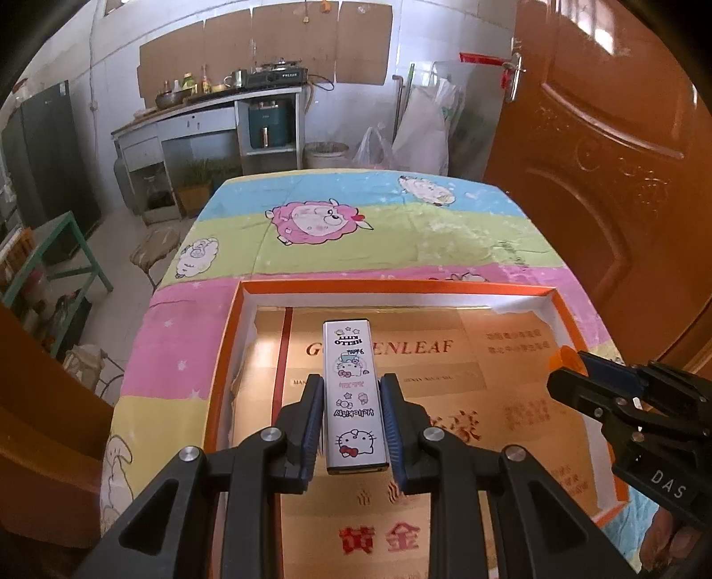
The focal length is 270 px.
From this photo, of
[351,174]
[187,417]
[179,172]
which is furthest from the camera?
[179,172]

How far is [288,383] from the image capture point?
7.28 inches

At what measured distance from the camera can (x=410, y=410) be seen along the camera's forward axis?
0.093 metres

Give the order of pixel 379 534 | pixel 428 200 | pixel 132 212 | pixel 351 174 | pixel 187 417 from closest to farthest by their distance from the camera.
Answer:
pixel 379 534
pixel 187 417
pixel 428 200
pixel 351 174
pixel 132 212

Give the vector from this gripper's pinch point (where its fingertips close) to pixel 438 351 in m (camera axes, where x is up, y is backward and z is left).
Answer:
(0.003, -0.077, -0.067)

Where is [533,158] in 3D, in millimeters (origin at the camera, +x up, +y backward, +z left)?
(446, -578, -526)

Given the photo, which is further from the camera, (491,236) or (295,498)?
(491,236)

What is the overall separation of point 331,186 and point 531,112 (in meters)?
0.695

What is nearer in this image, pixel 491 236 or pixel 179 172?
pixel 491 236

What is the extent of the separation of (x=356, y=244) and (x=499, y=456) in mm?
262

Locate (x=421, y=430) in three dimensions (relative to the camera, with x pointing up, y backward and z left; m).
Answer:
(-0.039, -0.082, -0.022)

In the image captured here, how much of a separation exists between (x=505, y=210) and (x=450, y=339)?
0.325 metres

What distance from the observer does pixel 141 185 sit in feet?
4.134

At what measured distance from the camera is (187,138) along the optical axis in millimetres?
1252

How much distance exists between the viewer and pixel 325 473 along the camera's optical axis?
14.6cm

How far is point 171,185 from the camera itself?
1296 millimetres

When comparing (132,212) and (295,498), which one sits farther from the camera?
(132,212)

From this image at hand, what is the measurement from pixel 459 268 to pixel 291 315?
185 millimetres

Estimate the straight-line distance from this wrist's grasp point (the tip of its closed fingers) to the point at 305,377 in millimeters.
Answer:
68

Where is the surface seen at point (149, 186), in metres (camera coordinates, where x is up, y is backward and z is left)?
(0.831, -1.298, 1.361)

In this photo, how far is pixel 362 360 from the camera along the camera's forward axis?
0.413ft

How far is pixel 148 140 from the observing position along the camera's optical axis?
101.1 centimetres

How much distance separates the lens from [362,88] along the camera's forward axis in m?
1.354

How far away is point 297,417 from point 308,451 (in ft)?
0.053

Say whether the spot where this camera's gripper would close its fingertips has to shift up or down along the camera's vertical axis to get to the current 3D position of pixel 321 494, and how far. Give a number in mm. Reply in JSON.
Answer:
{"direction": "down", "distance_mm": 76}

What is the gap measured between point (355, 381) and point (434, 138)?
131.2 centimetres

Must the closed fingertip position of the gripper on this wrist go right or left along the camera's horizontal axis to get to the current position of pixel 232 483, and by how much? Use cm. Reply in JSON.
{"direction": "left", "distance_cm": 3.1}
